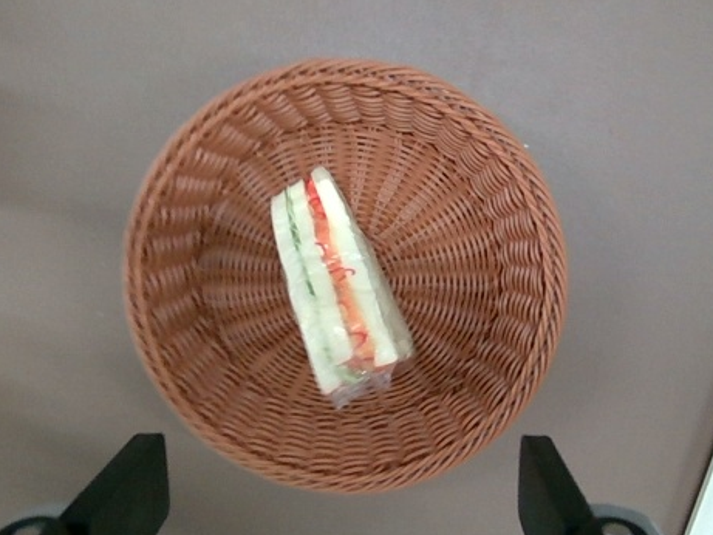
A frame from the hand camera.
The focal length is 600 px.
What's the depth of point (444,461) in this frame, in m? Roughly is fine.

That's 0.41 meters.

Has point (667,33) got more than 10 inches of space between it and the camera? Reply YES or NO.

YES

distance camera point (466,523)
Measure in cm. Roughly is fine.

I'd estimate 49 centimeters.

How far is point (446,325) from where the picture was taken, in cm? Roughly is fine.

Estimated at 44 centimeters.

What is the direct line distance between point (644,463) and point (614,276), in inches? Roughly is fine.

Just about 6 inches.

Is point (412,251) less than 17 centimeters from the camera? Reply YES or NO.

NO

